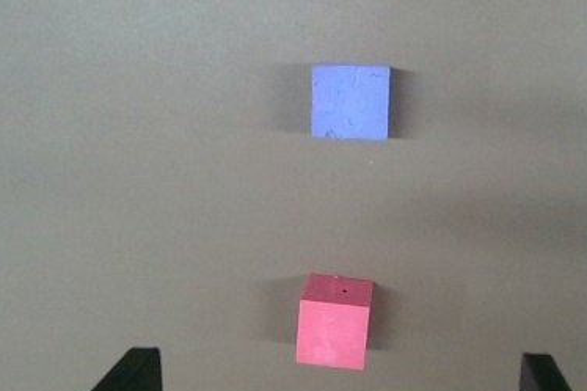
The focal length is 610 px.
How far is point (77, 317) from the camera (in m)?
0.59
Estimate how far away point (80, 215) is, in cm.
57.2
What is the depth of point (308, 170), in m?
0.56
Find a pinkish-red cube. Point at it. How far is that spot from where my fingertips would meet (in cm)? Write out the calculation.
Where the fingertips would meet: at (341, 387), depth ≈ 16.4 cm
Pinkish-red cube: at (335, 306), depth ≈ 51.8 cm
Forward = object depth - fingertip depth = 51.8 - 16.4 = 35.4 cm
Right of the fingertips ≈ -2.8 cm
Down from the fingertips ≈ 6.5 cm
Distance = √(forward² + right² + down²) = √(35.4² + (-2.8)² + 6.5²) = 36.1 cm
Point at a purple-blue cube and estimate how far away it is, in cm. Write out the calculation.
Location: (349, 91)
Edges: (313, 101), (389, 103)
Size in the image = √((389 - 313)² + (103 - 101)²) = 76 px
Real size ≈ 6.0 cm
Depth = focal length · real size / size in the image = 610 · 6.0 / 76 = 48.2 cm
